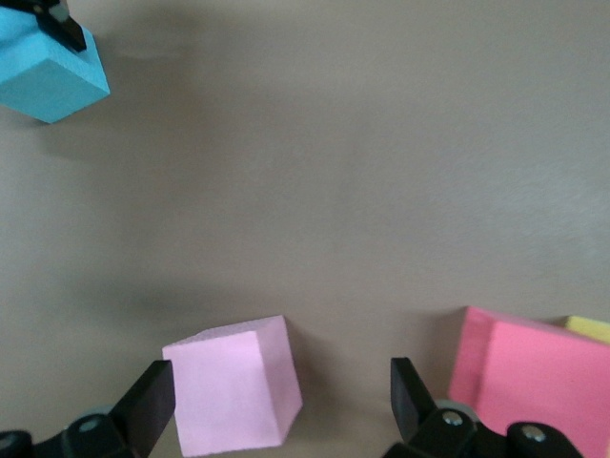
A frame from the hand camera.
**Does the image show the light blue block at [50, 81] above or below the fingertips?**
Above.

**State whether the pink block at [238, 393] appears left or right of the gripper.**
Left.

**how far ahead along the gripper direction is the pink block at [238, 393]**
Around 3.5 cm.

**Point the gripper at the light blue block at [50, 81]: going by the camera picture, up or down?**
Up.

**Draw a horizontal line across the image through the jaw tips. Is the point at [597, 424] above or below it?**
Below.

